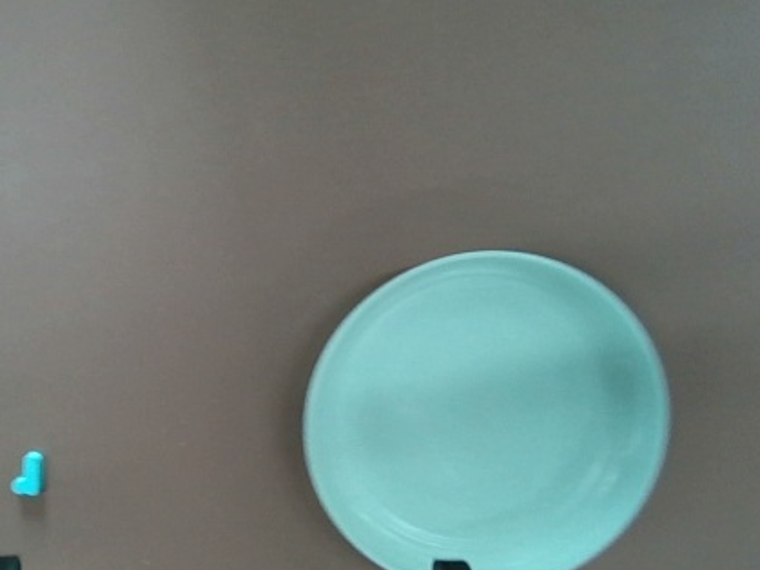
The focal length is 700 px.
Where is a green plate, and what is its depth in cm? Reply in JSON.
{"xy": [487, 412], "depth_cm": 40.6}
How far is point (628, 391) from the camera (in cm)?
39.1
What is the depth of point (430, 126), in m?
0.387
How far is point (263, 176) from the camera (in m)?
0.398
